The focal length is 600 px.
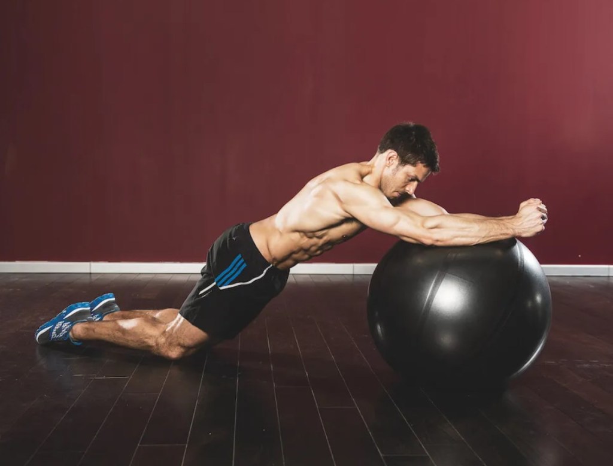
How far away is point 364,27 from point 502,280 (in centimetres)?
390

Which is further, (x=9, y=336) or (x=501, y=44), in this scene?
(x=501, y=44)

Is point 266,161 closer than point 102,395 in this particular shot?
No

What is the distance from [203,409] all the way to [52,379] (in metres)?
0.76

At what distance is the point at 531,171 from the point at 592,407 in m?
3.77

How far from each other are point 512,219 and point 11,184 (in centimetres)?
457

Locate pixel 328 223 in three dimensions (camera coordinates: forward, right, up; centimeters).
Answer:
(258, 10, 4)

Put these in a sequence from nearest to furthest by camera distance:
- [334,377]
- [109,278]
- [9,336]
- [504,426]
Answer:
[504,426]
[334,377]
[9,336]
[109,278]

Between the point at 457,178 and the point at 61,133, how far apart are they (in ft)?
11.9

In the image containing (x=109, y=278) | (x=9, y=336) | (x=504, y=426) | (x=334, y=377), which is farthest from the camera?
(x=109, y=278)

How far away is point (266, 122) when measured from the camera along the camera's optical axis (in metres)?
5.45

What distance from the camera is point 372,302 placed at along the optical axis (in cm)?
244

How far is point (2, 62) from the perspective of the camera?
5.21 m

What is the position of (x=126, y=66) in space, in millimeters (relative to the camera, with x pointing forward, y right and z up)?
(5320, -1595, 1473)

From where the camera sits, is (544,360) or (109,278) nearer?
(544,360)

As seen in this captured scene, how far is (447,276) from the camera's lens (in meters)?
2.17

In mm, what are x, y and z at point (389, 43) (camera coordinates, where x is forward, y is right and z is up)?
(5492, 759, 1734)

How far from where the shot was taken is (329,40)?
5.45 m

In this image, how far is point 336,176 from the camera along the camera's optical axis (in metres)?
2.57

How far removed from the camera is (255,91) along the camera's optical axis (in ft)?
17.8

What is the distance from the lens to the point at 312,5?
5.42m

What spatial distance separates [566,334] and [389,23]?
330 centimetres

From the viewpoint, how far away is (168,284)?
4.85m
